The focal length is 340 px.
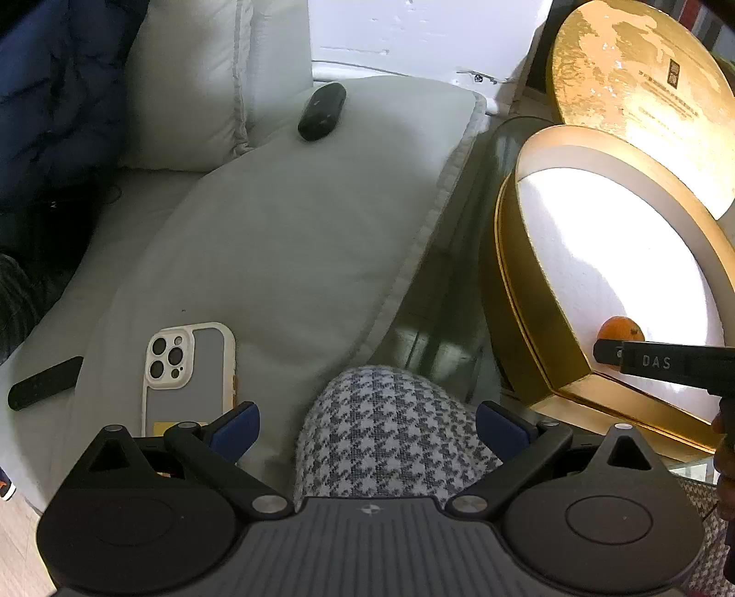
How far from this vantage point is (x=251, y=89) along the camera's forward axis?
38.3 cm

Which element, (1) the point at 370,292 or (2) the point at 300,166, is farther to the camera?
(2) the point at 300,166

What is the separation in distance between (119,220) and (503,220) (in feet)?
1.633

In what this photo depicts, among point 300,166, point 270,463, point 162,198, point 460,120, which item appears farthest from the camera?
point 162,198

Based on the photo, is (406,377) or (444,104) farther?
(444,104)

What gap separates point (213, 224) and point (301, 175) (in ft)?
0.319

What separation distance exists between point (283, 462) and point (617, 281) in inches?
13.43

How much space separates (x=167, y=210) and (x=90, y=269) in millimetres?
145

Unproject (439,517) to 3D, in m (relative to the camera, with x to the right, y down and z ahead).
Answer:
(0.012, 0.035, 0.054)

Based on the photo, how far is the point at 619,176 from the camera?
327mm

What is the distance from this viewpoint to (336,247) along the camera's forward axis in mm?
274

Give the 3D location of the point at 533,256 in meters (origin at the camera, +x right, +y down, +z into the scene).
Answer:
(0.099, -0.041, 0.194)

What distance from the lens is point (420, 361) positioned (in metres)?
0.302

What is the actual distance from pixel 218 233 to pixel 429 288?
208 millimetres

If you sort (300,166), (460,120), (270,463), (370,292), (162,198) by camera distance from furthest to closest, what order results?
(162,198) > (460,120) > (300,166) > (370,292) > (270,463)

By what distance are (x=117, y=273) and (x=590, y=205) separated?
0.582 m

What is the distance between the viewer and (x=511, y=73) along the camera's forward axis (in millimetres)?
380

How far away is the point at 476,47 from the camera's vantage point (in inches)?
14.36

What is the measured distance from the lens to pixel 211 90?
0.995ft

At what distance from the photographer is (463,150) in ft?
1.095

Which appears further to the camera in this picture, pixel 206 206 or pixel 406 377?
pixel 206 206

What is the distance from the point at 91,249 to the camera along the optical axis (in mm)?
365

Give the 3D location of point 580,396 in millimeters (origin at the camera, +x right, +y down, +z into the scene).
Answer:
(138, 49, 194)
